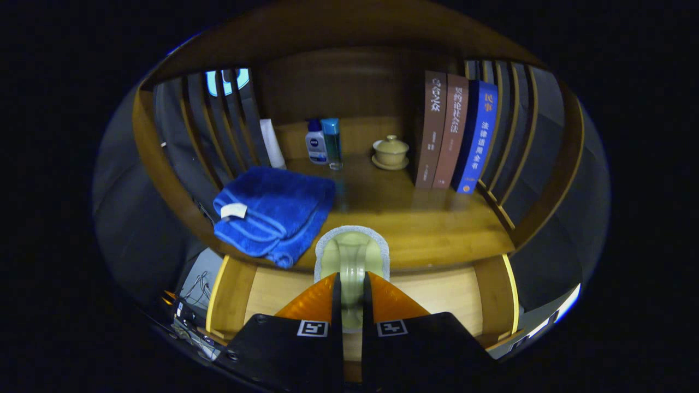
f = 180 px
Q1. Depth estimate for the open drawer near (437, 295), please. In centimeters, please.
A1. The open drawer near (437, 295) sits about 27.8 centimeters away.

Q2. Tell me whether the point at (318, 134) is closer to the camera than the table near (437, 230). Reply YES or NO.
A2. NO.

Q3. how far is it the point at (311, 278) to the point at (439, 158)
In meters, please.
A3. Best guess: 0.364 meters.

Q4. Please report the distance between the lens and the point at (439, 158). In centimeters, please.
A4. 29.1 centimeters from the camera.

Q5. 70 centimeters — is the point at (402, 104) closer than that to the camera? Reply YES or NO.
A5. YES.

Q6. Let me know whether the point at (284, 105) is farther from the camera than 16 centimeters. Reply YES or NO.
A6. YES.

